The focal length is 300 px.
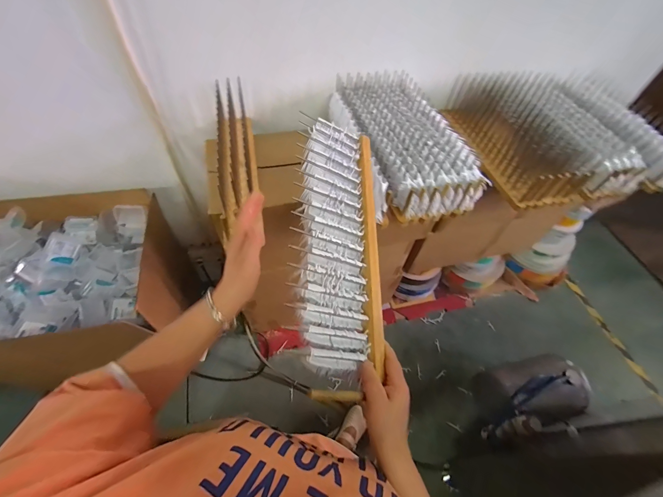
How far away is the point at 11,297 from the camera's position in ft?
2.797

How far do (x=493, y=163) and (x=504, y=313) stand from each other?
3.571 feet

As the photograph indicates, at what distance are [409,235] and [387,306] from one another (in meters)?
0.580

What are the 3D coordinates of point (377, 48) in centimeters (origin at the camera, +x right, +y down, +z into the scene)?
(13.9, -61.0, 91.4)

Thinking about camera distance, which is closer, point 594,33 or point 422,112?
point 422,112

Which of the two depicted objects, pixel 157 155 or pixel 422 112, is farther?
pixel 157 155

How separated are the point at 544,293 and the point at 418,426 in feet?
3.407

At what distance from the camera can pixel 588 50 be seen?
49.27 inches

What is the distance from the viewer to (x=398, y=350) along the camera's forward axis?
1.458 metres

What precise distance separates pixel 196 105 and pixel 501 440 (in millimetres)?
1423

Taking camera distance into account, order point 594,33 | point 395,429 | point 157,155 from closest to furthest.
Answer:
point 395,429
point 157,155
point 594,33

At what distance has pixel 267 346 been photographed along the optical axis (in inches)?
55.19

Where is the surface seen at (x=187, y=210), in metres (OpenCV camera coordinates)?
(-0.566, -0.151, 1.186)

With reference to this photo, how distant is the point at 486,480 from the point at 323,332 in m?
1.059

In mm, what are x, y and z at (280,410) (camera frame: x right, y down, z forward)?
(-219, 706, 1304)

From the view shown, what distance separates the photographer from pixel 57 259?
893mm

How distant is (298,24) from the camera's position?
815 millimetres

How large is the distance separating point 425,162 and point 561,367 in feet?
3.516

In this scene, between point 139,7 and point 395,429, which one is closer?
point 395,429

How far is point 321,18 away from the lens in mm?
828

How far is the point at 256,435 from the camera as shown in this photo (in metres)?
0.305

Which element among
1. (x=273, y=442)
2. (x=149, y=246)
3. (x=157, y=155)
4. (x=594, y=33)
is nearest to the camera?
(x=273, y=442)

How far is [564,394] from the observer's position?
3.963 ft
